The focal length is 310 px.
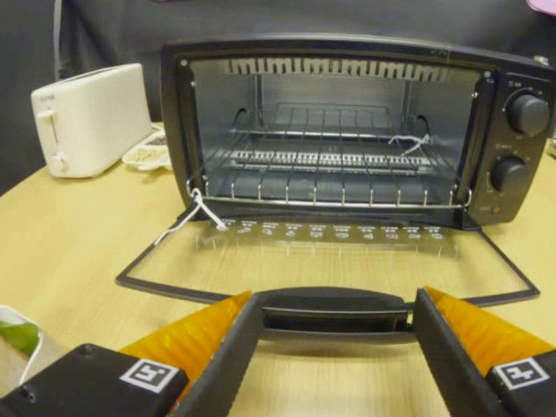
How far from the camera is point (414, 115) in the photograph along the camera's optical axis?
40.8cm

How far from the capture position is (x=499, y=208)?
24.4 centimetres

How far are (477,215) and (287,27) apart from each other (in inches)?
22.96

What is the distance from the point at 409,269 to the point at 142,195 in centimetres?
35.7

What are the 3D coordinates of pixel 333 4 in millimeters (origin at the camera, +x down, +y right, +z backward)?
(-501, 97, -531)

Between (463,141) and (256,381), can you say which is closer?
(256,381)

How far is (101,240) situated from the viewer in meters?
0.320

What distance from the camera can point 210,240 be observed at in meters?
0.324

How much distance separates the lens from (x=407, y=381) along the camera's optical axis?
0.162 metres

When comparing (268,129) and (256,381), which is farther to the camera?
(268,129)

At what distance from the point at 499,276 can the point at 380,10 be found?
2.108 ft

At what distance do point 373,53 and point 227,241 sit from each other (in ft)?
0.794

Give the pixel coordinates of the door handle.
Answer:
(334, 310)

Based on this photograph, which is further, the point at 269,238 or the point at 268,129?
the point at 268,129

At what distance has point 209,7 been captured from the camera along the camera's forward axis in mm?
558

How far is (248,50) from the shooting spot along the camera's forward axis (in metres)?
0.206

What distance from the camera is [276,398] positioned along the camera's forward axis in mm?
160

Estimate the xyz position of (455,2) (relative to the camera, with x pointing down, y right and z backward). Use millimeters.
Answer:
(-537, 382, -475)
